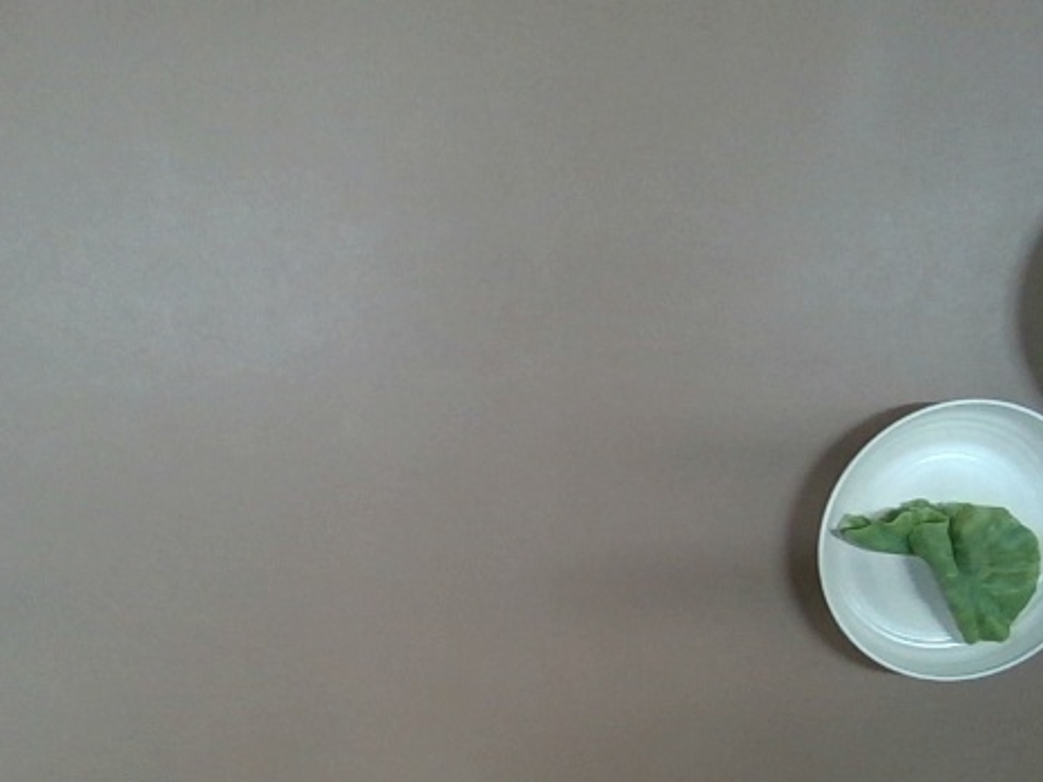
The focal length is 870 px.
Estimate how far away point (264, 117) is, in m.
0.564
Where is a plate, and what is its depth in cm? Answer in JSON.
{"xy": [961, 450], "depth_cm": 59.2}
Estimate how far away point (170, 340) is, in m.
0.591
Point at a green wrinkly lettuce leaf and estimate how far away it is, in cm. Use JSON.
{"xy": [981, 555], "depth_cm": 59.2}
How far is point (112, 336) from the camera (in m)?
0.591
